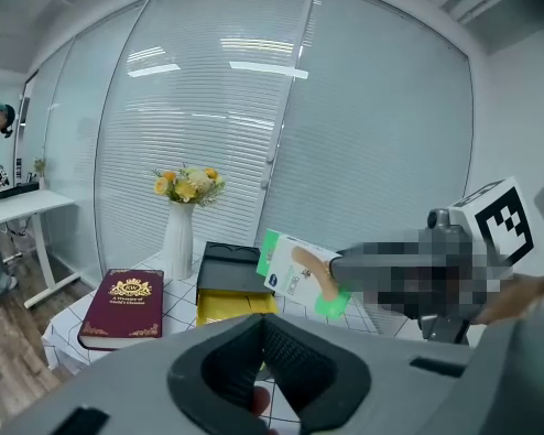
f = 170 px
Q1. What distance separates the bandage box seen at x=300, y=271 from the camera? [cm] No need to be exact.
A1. 19 centimetres

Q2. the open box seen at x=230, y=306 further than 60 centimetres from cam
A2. no

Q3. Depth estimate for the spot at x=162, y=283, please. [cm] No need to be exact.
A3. 34 centimetres

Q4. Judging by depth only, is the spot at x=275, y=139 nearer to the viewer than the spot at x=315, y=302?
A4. no

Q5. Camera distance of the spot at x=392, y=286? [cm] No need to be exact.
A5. 12 centimetres

